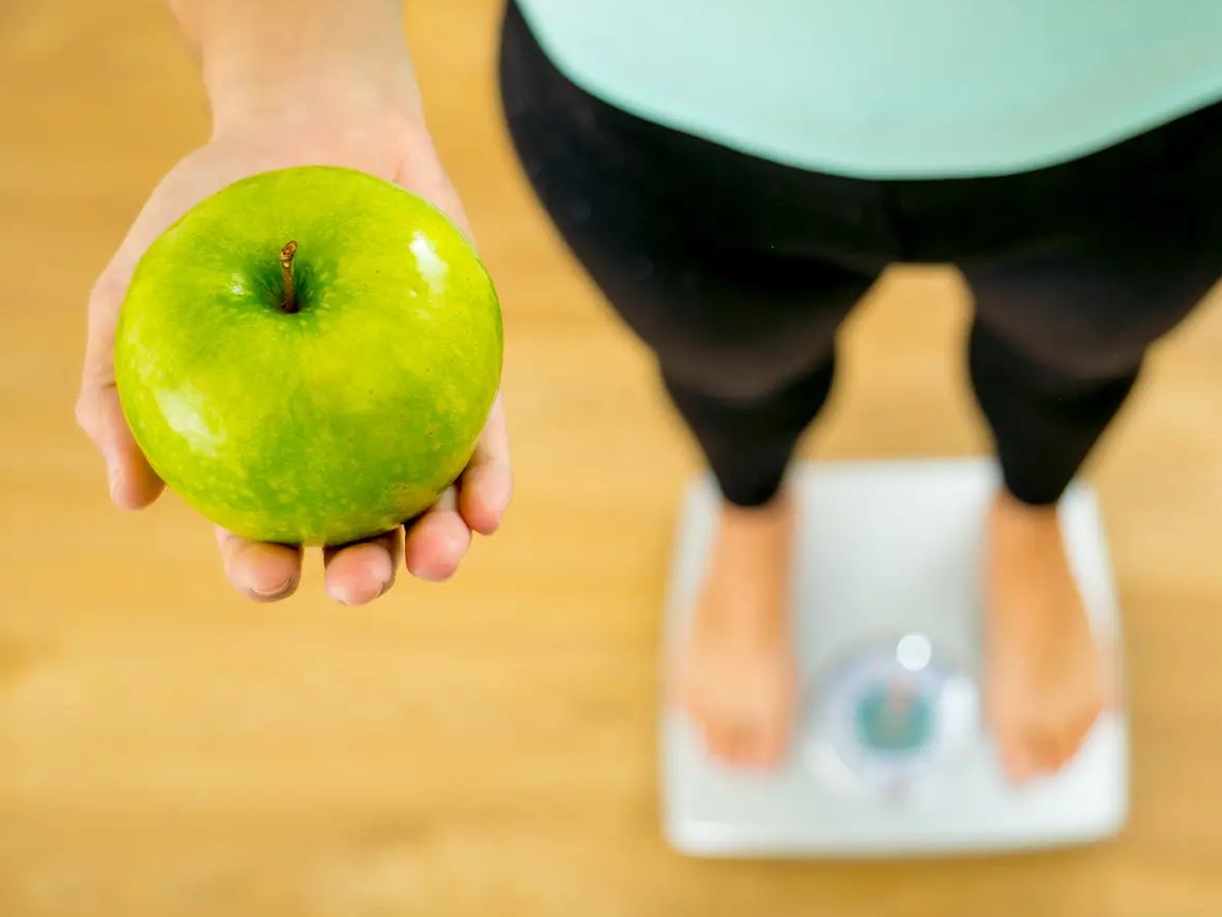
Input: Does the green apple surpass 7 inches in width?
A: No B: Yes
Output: A
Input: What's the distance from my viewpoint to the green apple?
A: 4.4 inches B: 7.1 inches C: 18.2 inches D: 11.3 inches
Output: C
